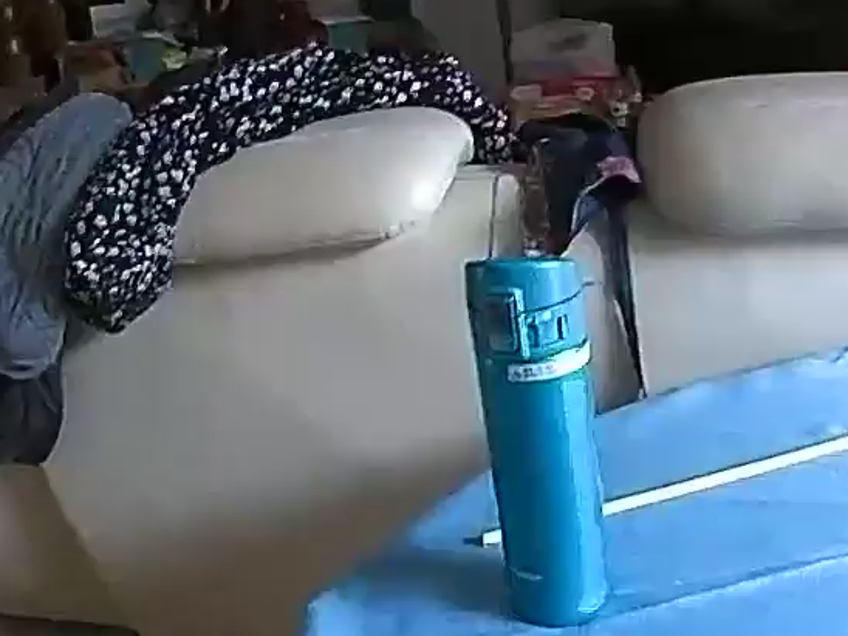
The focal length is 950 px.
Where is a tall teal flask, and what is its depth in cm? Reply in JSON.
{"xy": [523, 302], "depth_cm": 48.5}
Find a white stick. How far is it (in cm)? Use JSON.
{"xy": [748, 471], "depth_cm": 70.6}
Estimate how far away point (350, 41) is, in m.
3.408
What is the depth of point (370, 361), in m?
0.989
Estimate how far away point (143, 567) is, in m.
1.243
